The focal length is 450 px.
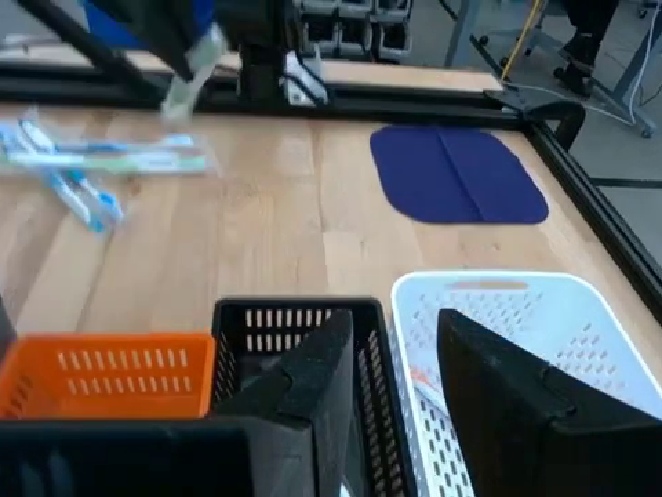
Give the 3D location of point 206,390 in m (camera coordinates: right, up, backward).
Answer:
(-0.068, -0.077, -0.245)

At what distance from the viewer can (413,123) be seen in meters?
0.587

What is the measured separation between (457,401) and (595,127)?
2.887 meters

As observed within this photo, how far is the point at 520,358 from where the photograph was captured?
75mm

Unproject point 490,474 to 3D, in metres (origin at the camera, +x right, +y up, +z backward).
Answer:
(0.027, -0.038, -0.074)

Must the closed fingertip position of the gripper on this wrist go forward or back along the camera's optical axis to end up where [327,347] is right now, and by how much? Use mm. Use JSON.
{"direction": "back", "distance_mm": 27}

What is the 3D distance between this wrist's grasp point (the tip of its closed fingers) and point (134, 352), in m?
0.216

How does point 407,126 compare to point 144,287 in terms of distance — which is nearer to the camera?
point 144,287

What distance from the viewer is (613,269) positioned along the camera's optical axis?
1.420ft

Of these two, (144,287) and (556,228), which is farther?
(556,228)

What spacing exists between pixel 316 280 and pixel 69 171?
0.883 feet

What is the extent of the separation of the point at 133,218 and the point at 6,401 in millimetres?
205

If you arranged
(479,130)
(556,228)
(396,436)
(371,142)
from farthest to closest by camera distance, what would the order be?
(479,130)
(371,142)
(556,228)
(396,436)

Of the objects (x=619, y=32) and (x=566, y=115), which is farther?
(x=619, y=32)

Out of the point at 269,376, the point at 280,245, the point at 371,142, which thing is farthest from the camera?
the point at 371,142

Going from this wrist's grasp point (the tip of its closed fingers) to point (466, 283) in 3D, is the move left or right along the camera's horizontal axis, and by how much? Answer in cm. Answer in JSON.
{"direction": "right", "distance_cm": 7.7}

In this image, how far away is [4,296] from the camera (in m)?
0.345

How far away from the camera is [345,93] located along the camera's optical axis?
599 millimetres

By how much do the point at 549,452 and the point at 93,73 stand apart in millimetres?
630

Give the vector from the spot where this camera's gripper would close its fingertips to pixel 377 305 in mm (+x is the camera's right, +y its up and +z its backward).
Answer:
(17, -20, -196)

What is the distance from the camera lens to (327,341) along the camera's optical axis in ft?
0.276

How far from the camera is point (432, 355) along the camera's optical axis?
0.339 m

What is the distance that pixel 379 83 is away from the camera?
641 millimetres

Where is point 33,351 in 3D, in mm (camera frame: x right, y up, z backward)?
(-170, -59, -259)

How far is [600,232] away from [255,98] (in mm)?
426

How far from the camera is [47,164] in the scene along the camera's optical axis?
0.439 m

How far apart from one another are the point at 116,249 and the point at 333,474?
1.204 feet
